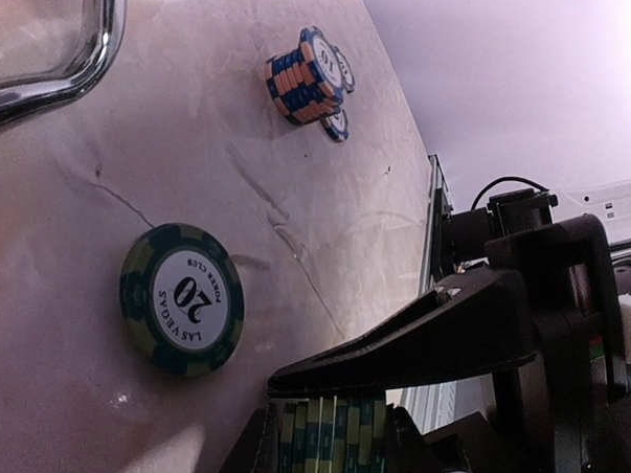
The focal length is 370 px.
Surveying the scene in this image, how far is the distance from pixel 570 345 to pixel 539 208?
1.186 feet

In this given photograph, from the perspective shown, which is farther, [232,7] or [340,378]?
[232,7]

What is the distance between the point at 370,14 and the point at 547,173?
409mm

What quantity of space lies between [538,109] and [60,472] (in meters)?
0.667

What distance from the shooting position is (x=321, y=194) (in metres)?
0.186

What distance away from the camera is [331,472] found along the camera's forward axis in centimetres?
7.6

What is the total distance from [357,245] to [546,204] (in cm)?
28.8

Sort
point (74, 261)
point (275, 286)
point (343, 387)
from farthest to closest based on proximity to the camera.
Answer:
point (275, 286) > point (343, 387) > point (74, 261)

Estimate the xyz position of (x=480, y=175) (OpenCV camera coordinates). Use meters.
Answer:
(0.296, -0.111, 0.613)

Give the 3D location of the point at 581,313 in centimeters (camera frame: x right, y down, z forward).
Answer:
(6.9, 2.0, 7.8)

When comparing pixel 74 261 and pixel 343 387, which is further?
pixel 343 387

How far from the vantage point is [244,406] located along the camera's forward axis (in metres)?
0.105

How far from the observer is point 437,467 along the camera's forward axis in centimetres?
6.2

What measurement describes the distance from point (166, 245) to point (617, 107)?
68.3cm

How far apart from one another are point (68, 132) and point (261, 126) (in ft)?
0.290

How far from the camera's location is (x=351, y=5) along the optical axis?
36.8cm

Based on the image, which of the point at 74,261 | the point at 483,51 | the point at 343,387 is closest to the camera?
the point at 74,261

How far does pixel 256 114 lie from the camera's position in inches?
5.90

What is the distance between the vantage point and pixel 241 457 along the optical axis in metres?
0.065

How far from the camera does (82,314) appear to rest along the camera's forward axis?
0.069 metres

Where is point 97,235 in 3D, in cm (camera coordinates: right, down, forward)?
(-5.1, 0.0, 7.7)

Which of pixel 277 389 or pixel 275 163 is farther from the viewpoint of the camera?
pixel 275 163

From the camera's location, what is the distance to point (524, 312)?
75 mm
